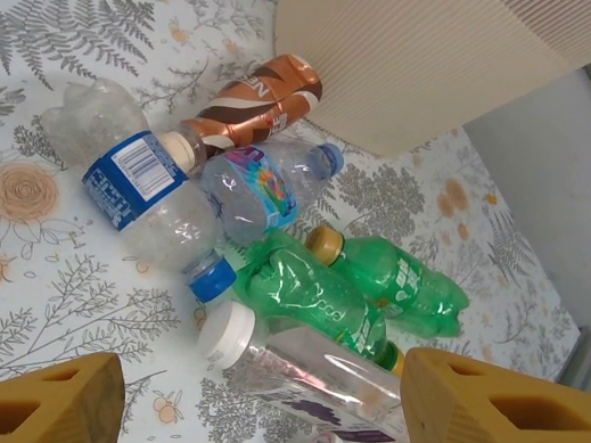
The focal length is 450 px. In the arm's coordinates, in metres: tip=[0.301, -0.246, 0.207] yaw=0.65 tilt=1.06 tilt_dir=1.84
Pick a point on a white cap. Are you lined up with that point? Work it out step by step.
White cap: at (227, 331)
Going straight down, the gripper lands at: (61, 421)
Error right in the picture: about 0.074 m
Error up in the picture: about 0.048 m
Picture right, in the arm's axes = (cos(yaw), sin(yaw)) = (cos(0.65), sin(0.65)) = (0.796, 0.605)
Picture up, in the arm's axes = (-sin(yaw), cos(yaw)) = (-0.605, 0.796)
Move = error right * picture right + error up * picture up = 0.074 * (0.796, 0.605) + 0.048 * (-0.605, 0.796) = (0.030, 0.083) m
New position = tip + move = (0.301, -0.246) + (0.030, 0.083) = (0.331, -0.163) m
Length of the move = sqrt(0.030^2 + 0.083^2) = 0.088 m
Lined up (within 0.02 m)? 0.088 >= 0.02, so no
